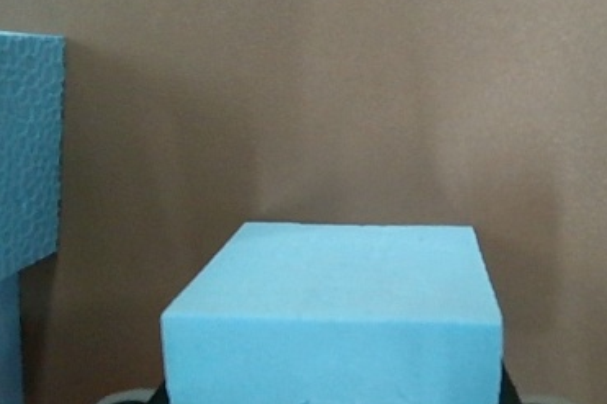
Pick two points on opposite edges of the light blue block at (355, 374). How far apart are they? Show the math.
Physical size ≈ 5.7 cm
Opposite edges: (167, 374), (499, 374)
Apparent size = 499 − 167 = 332 px
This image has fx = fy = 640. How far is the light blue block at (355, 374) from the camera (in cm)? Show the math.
Distance from the camera = focal length × physical size ÷ apparent size = 640 × 5.7 ÷ 332 = 11.0 cm
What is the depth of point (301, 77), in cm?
16.4
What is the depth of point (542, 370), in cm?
16.9
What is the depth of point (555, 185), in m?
0.16
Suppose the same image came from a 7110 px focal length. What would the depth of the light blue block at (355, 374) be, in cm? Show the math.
Distance from the camera = focal length × physical size ÷ apparent size = 7110 × 5.7 ÷ 332 = 122.1 cm
